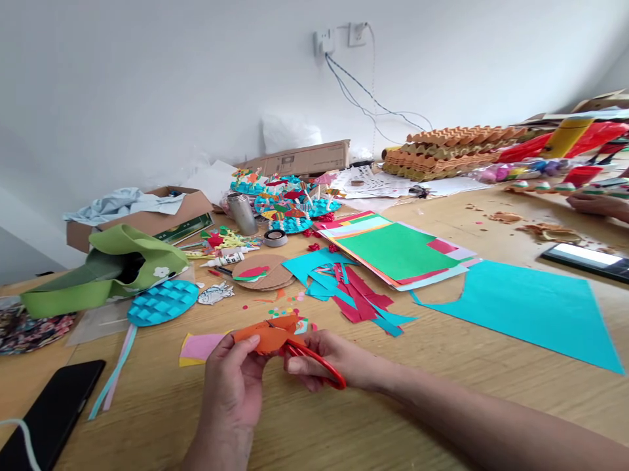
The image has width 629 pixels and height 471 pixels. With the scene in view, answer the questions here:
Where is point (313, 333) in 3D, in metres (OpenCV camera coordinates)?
(-0.003, 0.168, 0.272)

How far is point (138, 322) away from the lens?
348 mm

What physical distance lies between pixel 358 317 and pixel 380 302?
58 mm

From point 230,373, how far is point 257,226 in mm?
550

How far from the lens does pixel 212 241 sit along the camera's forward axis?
0.553 meters

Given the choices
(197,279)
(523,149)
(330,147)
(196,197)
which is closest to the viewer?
(197,279)

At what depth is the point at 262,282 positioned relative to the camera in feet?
1.437

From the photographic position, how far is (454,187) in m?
0.885

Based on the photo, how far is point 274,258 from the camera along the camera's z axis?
0.523 meters

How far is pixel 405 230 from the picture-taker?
613 mm

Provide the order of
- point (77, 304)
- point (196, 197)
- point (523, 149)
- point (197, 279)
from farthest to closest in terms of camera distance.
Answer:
point (523, 149) > point (196, 197) > point (197, 279) > point (77, 304)

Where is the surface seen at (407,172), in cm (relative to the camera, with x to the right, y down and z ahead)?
(38.8, -36.4, 98.4)

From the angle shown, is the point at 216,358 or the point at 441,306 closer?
the point at 216,358

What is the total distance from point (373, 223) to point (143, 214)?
0.669m

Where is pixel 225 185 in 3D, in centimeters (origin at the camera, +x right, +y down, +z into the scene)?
(-43.4, -32.4, 93.8)

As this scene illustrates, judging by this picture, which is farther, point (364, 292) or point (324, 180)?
point (324, 180)

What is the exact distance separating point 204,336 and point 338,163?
0.822 m

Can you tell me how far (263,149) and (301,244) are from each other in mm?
759

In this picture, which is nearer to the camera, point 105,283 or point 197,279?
point 105,283

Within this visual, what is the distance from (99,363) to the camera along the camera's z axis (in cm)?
28.3

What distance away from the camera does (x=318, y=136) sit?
3.007 ft

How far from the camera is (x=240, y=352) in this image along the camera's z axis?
218mm

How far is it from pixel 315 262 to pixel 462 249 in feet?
1.068
